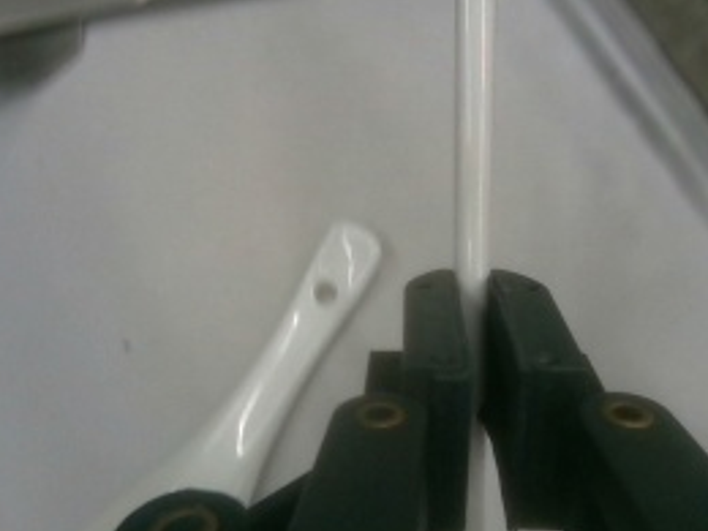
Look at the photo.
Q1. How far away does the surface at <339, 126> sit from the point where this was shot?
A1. 18.8 cm

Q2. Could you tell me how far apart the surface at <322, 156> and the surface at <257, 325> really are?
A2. 5.6 cm

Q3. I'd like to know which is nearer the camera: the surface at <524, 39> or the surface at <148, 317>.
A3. the surface at <148, 317>

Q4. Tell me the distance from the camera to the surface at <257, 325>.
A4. 16.8 cm

